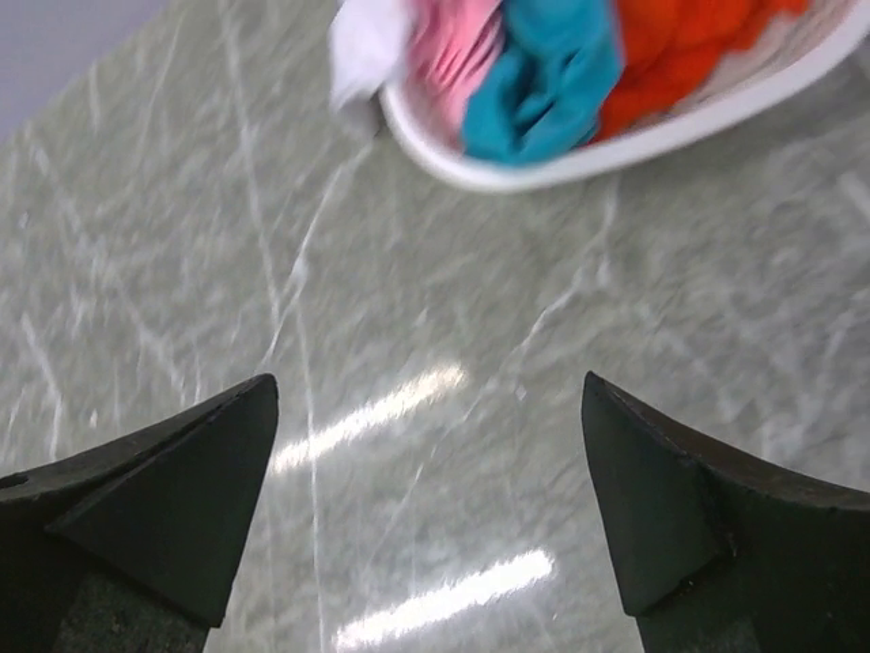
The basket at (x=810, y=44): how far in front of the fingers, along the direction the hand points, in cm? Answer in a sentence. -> Only counting the approach direction, the basket at (x=810, y=44) is forward of the fingertip plane by 17.1 centimetres.
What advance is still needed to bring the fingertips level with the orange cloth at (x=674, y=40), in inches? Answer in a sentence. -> The orange cloth at (x=674, y=40) lies ahead of the gripper tips, along the gripper axis, by 8.7 inches.
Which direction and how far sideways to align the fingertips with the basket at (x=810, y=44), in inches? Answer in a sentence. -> The lateral shift required before the jaws line up with the basket at (x=810, y=44) is 6.7 inches to the right.
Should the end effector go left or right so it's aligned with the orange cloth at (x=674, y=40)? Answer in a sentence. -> To line up with the orange cloth at (x=674, y=40), the gripper must shift right.
